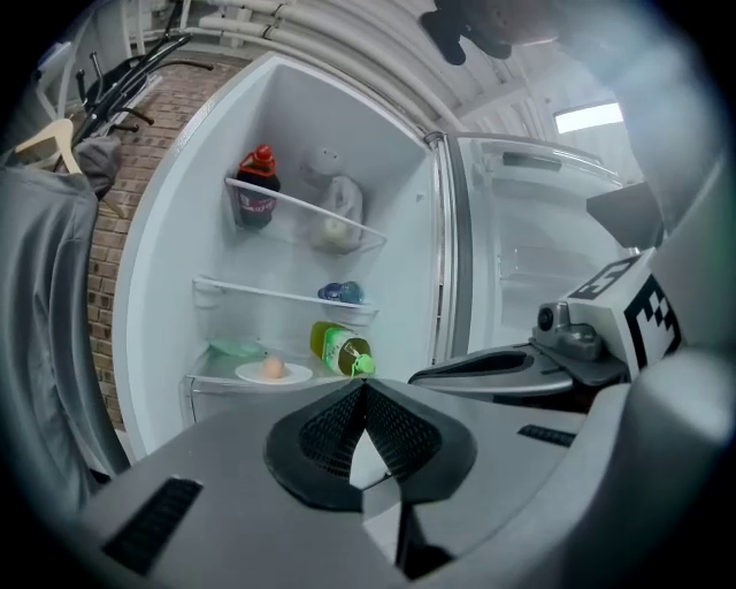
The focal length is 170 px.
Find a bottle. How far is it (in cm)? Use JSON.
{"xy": [340, 349], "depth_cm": 37.0}
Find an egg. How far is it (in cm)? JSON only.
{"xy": [274, 368], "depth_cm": 28.9}
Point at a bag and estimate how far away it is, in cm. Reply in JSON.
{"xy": [330, 234], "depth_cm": 51.3}
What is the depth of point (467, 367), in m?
0.122
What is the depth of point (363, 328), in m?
0.496
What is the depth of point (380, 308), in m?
0.459
